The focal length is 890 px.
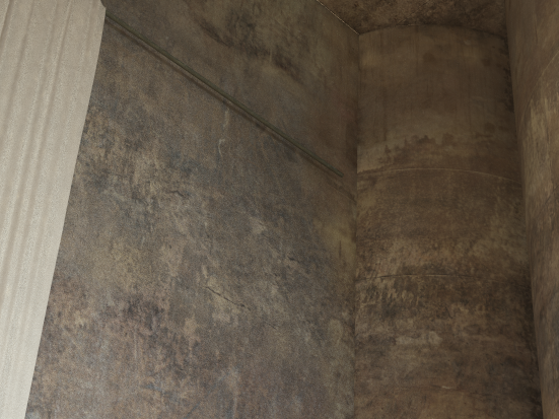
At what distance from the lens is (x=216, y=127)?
10.3 m

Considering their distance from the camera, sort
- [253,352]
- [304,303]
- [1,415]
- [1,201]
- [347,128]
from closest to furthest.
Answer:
[1,415]
[1,201]
[253,352]
[304,303]
[347,128]

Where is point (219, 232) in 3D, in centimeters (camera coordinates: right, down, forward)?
(-63, 25, 953)

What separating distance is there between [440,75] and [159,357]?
6.39 meters

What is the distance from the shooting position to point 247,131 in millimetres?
10637

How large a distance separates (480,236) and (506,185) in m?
0.98

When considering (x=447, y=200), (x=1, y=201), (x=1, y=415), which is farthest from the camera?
(x=447, y=200)

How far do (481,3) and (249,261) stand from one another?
5.56 meters

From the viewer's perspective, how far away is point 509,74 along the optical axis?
13.0 meters

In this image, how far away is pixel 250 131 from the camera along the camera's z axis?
1068 centimetres

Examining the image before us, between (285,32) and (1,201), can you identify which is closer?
(1,201)

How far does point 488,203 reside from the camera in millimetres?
11466

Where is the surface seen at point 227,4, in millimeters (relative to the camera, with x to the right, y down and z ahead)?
(-648, -2436, 11460)

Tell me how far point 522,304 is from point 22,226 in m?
6.01

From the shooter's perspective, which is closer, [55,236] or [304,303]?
[55,236]

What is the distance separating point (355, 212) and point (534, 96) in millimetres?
2431

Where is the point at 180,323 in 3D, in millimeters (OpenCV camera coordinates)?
(-956, 1082, 8543)

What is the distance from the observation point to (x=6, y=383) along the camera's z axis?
674 cm

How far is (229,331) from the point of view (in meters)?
8.98

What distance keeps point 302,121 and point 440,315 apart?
301 centimetres

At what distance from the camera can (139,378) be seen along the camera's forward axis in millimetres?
7884

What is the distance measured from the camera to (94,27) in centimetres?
926

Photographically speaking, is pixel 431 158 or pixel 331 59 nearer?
pixel 431 158
